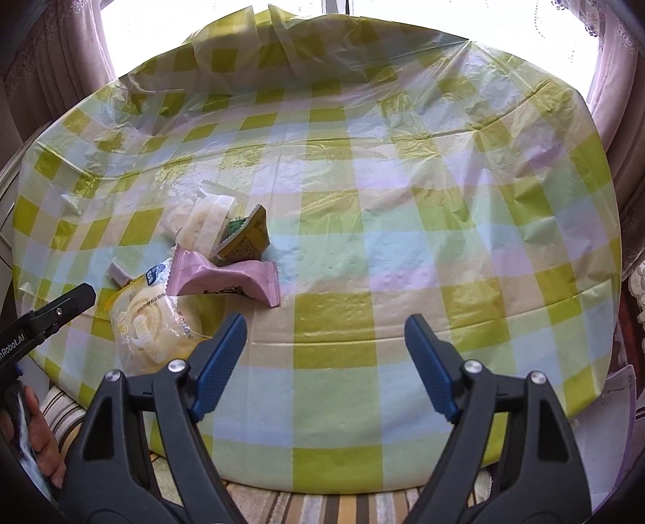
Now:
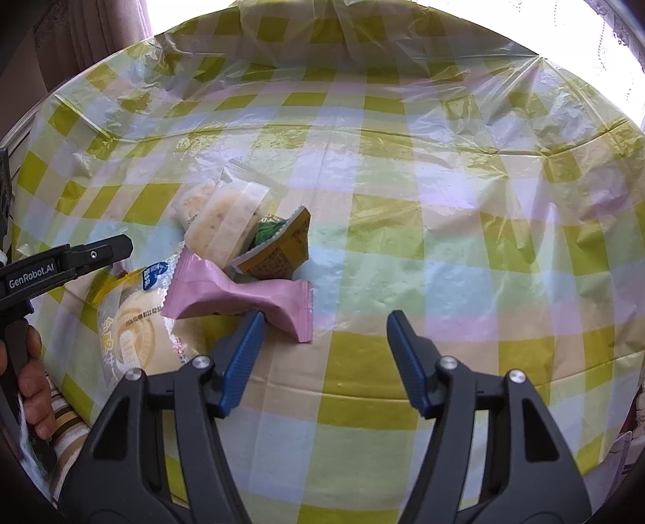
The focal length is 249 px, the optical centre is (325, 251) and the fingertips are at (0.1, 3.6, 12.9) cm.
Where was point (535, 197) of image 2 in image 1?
[467, 167]
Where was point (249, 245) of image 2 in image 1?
[224, 238]
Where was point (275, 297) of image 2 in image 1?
[248, 271]
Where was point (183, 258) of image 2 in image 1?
[177, 255]
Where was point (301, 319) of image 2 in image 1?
[270, 289]
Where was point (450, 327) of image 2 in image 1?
[391, 280]
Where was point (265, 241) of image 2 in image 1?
[235, 232]
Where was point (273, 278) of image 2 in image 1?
[245, 260]
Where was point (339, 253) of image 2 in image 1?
[294, 238]
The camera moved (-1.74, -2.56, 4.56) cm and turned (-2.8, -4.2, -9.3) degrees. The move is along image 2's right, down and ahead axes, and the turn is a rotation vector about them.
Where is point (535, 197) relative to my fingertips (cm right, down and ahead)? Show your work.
Match in image 1: (467, 167)
Lens distortion: too large to triangulate
Depth ≈ 18.5 cm
Right of the camera ≈ 21.8 cm
Down from the camera ≈ -5.6 cm
Offset = (right, down, depth) - fingertips = (21.8, -5.6, 18.5) - (0.1, 3.6, 12.9) = (21.7, -9.2, 5.6) cm
Between the fingers? no
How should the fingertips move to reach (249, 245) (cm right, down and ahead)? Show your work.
Match in image 1: (224, 238)
Lens distortion: small
Corrected for the turn = (224, 238) rotated by (2.8, 4.2, 9.3) degrees = (248, 212)
Disparity in y = 212 - 245 = -33 px
Pixels from centre = 212 - 251 = -39 px
Depth = (focal length * move down - pixels from centre * move ahead) / disparity = (249 * (-2.56) - (-39) * 4.56) / (-33) = (-637.44 - (-177.84)) / (-33) = -459.6 / (-33) = 13.9 cm
Right of the camera ≈ -4.4 cm
Down from the camera ≈ -0.3 cm
Offset = (right, down, depth) - fingertips = (-4.4, -0.3, 13.9) - (0.1, 3.6, 12.9) = (-4.5, -3.9, 1.0) cm
Between the fingers? no
